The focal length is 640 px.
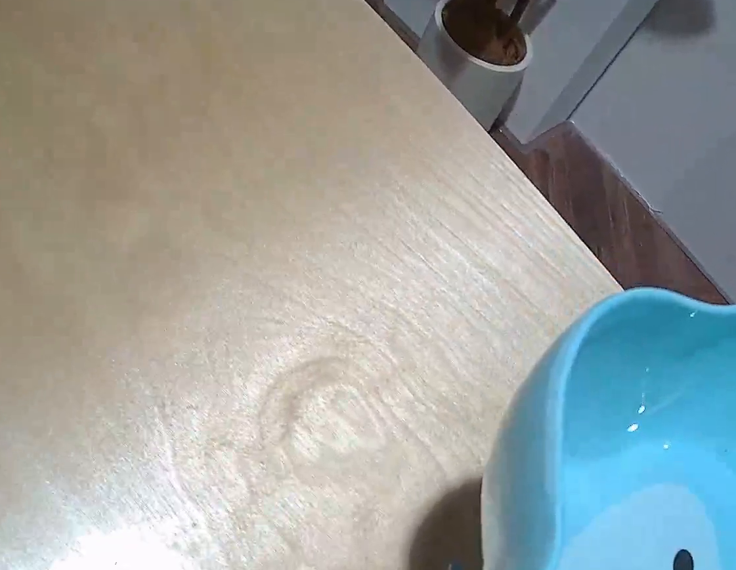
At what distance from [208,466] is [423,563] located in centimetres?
9.3

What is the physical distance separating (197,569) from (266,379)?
80 millimetres

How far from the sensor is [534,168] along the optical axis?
5.065 ft

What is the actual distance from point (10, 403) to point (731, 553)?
260 millimetres

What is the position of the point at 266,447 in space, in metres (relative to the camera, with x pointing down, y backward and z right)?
(0.062, -0.253, -0.042)

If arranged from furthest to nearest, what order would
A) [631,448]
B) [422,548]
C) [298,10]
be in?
1. [298,10]
2. [422,548]
3. [631,448]

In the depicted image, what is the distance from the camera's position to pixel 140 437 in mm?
243

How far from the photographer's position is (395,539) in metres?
0.246

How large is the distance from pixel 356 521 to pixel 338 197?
0.156 meters

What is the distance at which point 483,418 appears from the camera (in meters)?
0.285

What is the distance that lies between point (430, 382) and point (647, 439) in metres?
0.122

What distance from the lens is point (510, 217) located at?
352 millimetres

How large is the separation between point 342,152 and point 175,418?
160mm

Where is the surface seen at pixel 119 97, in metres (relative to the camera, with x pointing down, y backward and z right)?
(-0.089, -0.320, -0.116)

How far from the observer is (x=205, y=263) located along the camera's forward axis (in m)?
0.288

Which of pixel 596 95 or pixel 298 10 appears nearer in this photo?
pixel 298 10

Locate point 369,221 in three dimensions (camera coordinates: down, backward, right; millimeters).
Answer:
(-32, -323, 0)

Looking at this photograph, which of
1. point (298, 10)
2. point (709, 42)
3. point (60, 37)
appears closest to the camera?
point (60, 37)

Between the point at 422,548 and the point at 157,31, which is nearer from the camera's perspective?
the point at 422,548

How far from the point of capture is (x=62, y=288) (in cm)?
26.5

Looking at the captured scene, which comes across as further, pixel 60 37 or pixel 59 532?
pixel 60 37

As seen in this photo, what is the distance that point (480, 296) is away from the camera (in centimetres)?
31.9

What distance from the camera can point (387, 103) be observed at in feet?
1.201
